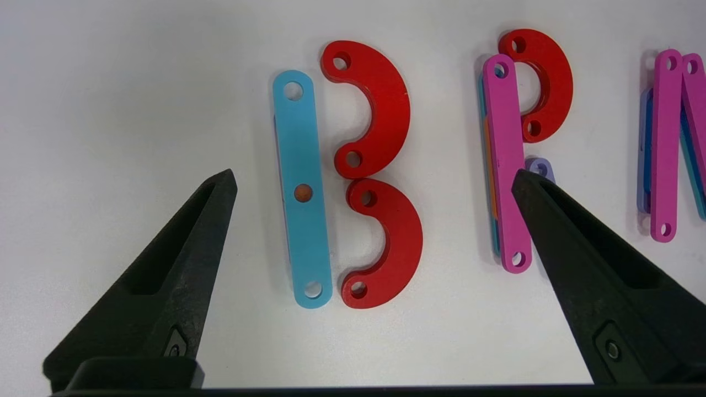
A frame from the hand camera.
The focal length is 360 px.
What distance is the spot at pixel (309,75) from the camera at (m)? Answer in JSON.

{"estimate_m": 0.187}

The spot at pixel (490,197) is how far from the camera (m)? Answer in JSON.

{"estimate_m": 0.220}

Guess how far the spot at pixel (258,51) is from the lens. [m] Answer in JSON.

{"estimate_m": 0.180}

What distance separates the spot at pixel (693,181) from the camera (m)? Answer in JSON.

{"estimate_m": 0.264}

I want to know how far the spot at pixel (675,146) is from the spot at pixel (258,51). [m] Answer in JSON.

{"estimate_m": 0.281}

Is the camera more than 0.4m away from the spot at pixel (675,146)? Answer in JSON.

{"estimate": false}

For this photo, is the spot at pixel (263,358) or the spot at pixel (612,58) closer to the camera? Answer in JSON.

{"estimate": "spot at pixel (263,358)"}

